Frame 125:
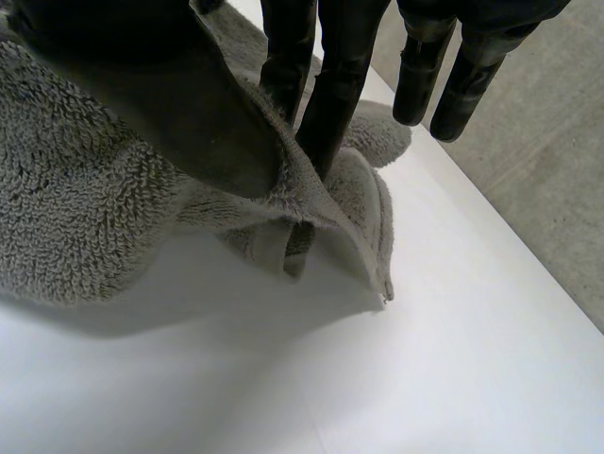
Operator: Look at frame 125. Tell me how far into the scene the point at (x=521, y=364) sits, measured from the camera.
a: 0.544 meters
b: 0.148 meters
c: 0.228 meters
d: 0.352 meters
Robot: d
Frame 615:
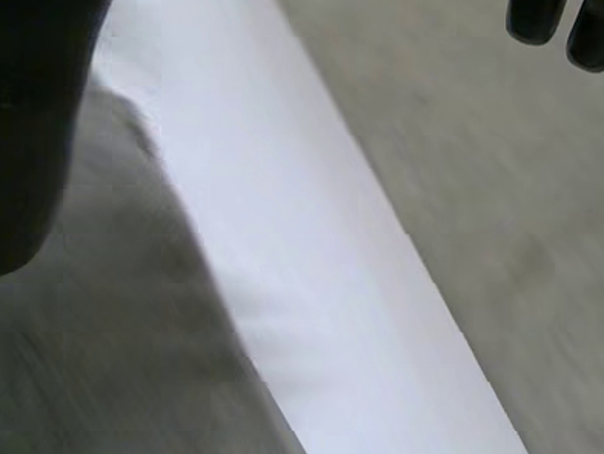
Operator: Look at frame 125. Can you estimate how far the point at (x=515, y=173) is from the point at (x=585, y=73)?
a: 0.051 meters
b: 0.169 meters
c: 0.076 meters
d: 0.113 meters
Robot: b
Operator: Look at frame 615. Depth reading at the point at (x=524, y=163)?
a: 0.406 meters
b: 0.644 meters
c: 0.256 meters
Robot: b
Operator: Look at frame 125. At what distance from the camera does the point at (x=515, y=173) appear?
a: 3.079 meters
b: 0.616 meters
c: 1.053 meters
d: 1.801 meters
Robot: b
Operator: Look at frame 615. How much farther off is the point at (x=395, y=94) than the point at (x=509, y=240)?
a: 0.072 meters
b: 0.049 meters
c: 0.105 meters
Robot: c
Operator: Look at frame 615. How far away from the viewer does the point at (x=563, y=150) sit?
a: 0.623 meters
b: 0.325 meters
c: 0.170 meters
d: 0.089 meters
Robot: a
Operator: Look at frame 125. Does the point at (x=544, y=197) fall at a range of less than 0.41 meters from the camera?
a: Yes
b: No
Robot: b
